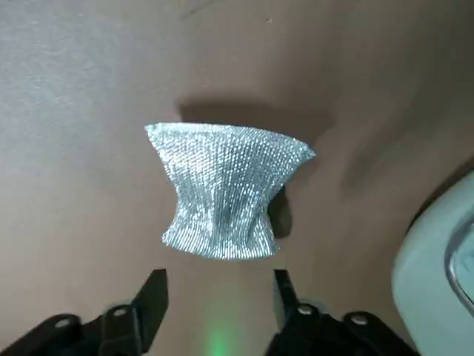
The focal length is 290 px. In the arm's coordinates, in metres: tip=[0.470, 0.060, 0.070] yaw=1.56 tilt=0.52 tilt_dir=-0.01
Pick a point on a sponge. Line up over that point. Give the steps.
Sponge: at (227, 190)
Where the gripper would land: (223, 244)
Error right in the picture ≈ 0.004 m
Error up in the picture ≈ 0.036 m
Picture right, in the arm's axes = (cos(yaw), sin(yaw)) = (cos(1.56), sin(1.56)) = (0.011, 1.000)
Picture up, in the arm's axes = (-sin(yaw), cos(yaw)) = (-1.000, 0.011)
Move = error right * picture right + error up * picture up = 0.004 * (0.011, 1.000) + 0.036 * (-1.000, 0.011) = (-0.036, 0.004) m
New position = tip + move = (0.470, 0.060) + (-0.036, 0.004) = (0.434, 0.064) m
Length of the move = sqrt((-0.036)^2 + 0.004^2) = 0.036 m
Lined up to begin with (within 0.02 m)? 0.036 >= 0.02, so no
